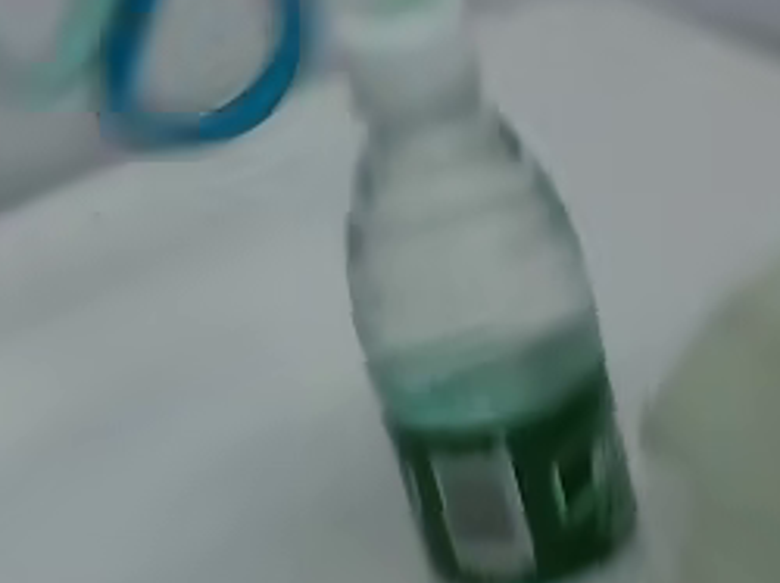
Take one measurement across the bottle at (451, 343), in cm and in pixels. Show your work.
Physical size: about 5.8 cm
Edge pixels: (368, 368), (593, 303)
Size in the image = sqrt((593 - 368)^2 + (368 - 303)^2) = 234 px
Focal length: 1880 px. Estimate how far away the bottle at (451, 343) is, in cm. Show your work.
Depth = focal length * physical size / size in the image = 1880 * 5.8 / 234 = 46.6 cm
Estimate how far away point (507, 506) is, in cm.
47.2
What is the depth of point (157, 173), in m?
0.863
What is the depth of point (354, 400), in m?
0.646
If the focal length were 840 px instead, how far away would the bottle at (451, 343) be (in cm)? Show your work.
Depth = focal length * physical size / size in the image = 840 * 5.8 / 234 = 20.8 cm
